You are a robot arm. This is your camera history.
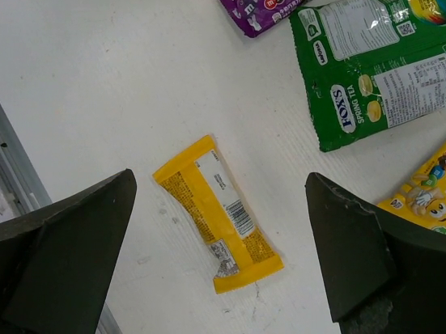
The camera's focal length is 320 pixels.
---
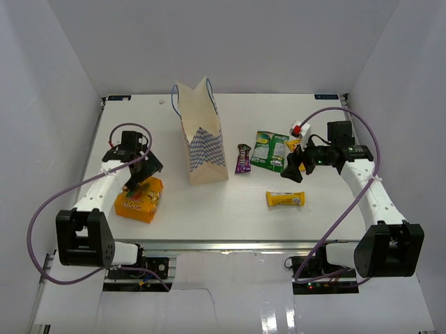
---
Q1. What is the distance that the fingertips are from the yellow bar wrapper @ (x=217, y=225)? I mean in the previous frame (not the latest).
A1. approx 5.6 inches

